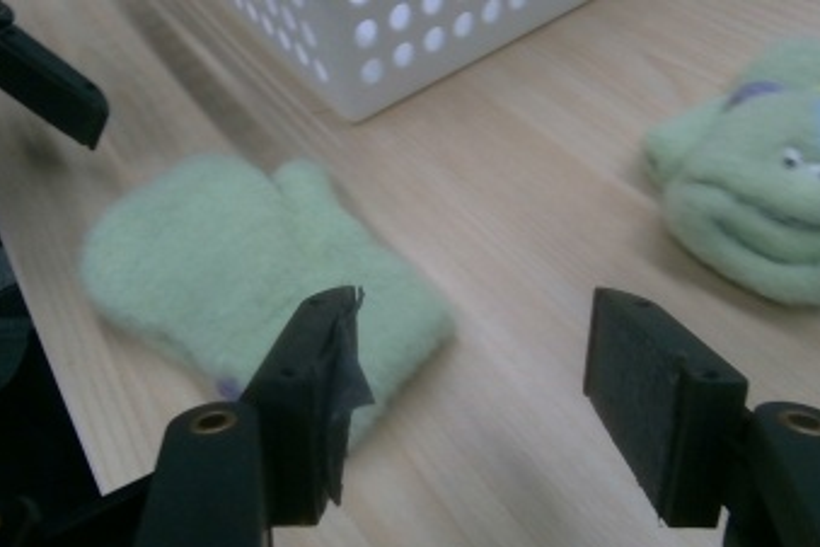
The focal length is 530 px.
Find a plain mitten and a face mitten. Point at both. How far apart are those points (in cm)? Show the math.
Plain mitten: at (252, 272), depth ≈ 14.9 cm
Face mitten: at (797, 219), depth ≈ 15.1 cm
Gap across the image ≈ 15.7 cm
Depth gap = 15.1 - 14.9 = 0.2 cm
Total distance = sqrt(gap across the image^2 + depth gap^2) = sqrt(15.7^2 + 0.2^2) = 15.7 cm
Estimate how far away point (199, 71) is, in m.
0.246
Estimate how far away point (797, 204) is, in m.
0.151
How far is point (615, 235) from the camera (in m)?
0.179
